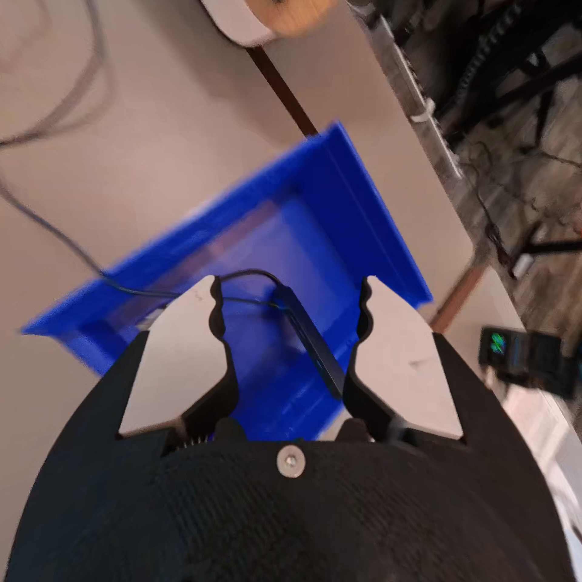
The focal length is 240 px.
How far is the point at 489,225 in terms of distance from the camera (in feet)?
5.310

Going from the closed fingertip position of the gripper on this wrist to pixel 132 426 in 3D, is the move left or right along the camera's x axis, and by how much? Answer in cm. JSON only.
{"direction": "left", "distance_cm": 3.9}

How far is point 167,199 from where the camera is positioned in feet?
0.844

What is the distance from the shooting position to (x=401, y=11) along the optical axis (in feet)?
4.068

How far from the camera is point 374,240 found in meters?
0.280

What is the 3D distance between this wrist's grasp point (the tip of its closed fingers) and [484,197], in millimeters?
2006

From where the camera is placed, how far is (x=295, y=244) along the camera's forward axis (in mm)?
317

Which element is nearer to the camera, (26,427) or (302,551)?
(302,551)

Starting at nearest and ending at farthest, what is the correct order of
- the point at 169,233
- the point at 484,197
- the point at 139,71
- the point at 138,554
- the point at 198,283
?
the point at 138,554 < the point at 198,283 < the point at 169,233 < the point at 139,71 < the point at 484,197

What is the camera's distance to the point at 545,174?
187.8cm

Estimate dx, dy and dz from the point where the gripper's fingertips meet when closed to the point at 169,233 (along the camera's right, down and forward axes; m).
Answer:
(-0.083, -0.032, 0.023)

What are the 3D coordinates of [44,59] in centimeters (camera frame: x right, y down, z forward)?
(-21.5, -20.2, 21.4)

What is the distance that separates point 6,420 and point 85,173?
0.232 m

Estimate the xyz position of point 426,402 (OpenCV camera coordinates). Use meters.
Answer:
(0.036, 0.030, 0.065)

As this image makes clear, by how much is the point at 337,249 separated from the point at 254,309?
141 mm

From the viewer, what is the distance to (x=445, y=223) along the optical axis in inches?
17.02

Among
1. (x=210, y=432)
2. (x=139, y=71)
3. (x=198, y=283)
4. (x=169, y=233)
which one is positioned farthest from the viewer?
(x=139, y=71)

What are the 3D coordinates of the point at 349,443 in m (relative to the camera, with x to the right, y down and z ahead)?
(0.013, 0.033, 0.053)

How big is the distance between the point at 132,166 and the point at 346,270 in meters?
0.278

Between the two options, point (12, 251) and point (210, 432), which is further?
point (12, 251)

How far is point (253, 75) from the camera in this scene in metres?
0.287

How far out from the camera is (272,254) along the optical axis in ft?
1.003

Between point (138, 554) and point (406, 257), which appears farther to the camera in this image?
point (406, 257)

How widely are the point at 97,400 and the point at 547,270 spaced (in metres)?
2.826

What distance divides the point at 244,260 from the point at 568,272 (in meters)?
3.042

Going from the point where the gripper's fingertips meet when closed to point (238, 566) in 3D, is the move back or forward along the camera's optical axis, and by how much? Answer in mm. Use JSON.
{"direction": "back", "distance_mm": 107}
